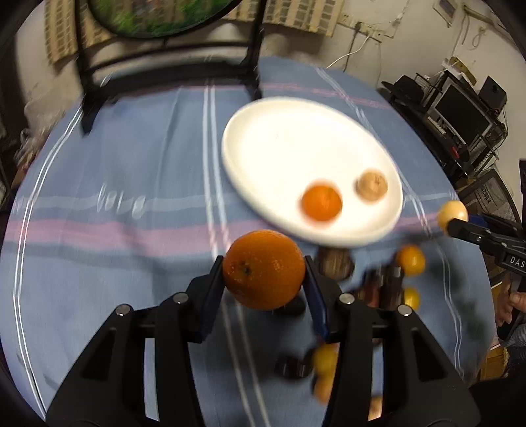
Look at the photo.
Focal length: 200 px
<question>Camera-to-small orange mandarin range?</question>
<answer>7.6 inches</answer>
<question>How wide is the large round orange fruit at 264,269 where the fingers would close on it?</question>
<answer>1.7 inches</answer>
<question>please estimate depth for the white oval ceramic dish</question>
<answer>11.1 inches</answer>
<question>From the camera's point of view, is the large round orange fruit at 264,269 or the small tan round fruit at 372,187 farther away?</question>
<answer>The small tan round fruit</answer>
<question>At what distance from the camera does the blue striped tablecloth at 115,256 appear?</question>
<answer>6.2 inches</answer>
